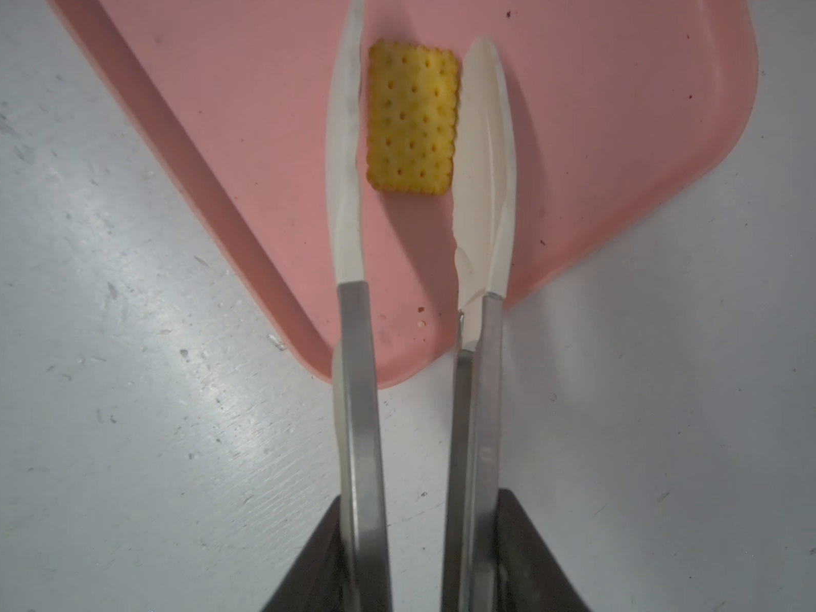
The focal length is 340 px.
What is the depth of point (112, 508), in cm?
14.5
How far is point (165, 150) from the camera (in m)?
0.124
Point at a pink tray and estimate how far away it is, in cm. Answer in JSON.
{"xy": [633, 77], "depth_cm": 15.1}
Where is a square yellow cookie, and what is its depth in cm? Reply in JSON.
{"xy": [412, 96], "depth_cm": 12.6}
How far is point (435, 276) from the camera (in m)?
0.149
